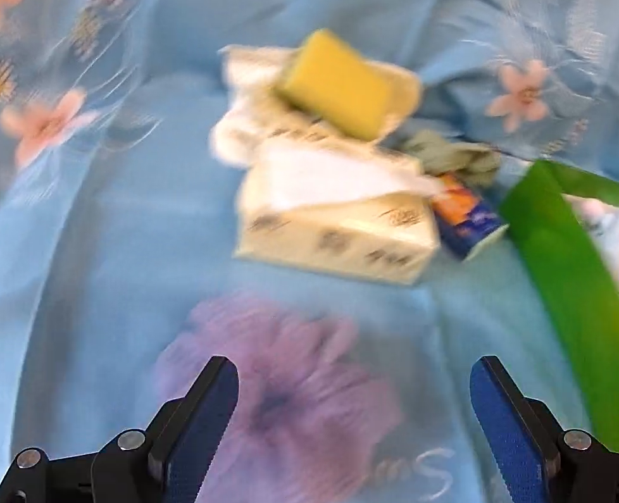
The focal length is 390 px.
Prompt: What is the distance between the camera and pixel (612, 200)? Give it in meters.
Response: Around 0.352 m.

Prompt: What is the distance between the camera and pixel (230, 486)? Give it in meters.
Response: Around 0.164 m.

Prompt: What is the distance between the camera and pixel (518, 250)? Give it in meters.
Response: Around 0.313 m.

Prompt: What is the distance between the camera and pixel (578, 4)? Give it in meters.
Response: Around 0.294 m.

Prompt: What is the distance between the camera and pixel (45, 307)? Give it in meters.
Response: Around 0.191 m.

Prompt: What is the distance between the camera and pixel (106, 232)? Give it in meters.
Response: Around 0.239 m.

